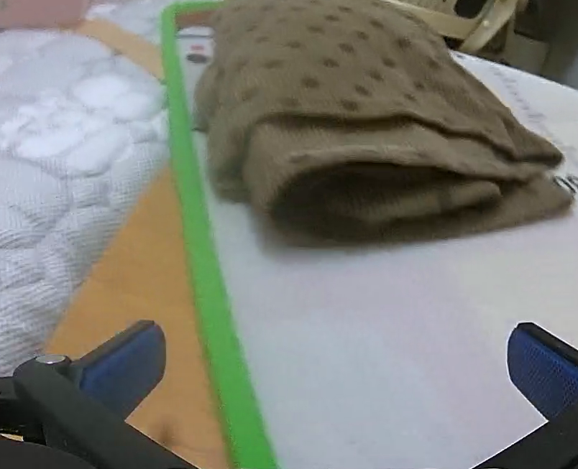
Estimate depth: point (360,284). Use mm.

228 mm

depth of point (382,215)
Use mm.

238 mm

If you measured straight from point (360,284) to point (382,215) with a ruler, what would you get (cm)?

3.4 cm

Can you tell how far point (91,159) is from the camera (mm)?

283 mm

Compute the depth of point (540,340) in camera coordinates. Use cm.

11.7 cm

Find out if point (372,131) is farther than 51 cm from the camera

no

